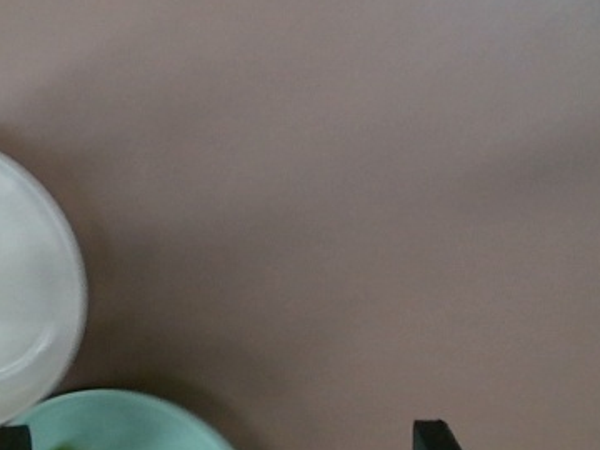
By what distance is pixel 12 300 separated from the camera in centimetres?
42.2

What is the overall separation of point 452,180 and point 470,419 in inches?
5.81

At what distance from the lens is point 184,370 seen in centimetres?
41.9

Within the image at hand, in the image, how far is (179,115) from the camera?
384 mm

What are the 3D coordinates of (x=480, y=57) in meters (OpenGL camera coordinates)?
(0.101, 0.094, -0.363)

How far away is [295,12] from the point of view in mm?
367

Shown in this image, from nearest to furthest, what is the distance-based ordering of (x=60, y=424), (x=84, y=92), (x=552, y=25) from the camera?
1. (x=552, y=25)
2. (x=84, y=92)
3. (x=60, y=424)

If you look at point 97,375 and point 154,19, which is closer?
point 154,19

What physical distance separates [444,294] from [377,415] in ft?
0.290

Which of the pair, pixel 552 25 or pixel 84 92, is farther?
pixel 84 92

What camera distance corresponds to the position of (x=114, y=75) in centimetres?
38.4

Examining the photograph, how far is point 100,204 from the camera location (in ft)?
1.315

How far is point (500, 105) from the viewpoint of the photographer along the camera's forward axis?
0.367 m

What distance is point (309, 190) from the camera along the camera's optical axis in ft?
1.267

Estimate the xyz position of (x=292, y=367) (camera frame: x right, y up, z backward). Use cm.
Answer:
(-0.5, -8.9, -41.1)

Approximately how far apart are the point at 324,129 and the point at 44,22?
0.602ft

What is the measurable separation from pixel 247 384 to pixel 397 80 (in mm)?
211

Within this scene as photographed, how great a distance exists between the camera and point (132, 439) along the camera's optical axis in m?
0.422

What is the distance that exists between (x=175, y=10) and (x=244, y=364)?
0.222 meters

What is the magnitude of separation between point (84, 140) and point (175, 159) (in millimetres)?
60

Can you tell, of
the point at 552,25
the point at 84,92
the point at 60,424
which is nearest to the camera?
the point at 552,25

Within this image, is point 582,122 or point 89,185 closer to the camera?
point 582,122

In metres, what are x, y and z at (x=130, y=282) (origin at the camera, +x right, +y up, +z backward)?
(-0.109, -0.037, -0.411)
